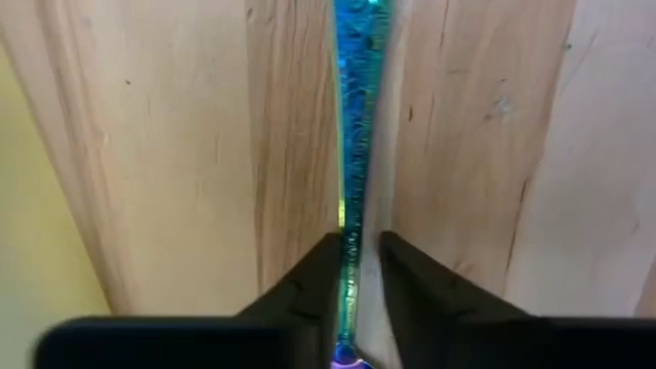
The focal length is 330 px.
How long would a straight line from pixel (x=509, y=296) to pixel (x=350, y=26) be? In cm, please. roughly 9.4 cm
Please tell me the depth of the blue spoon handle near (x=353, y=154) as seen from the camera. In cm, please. roughly 8.8 cm
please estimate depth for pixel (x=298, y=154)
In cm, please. roughly 9.3 cm
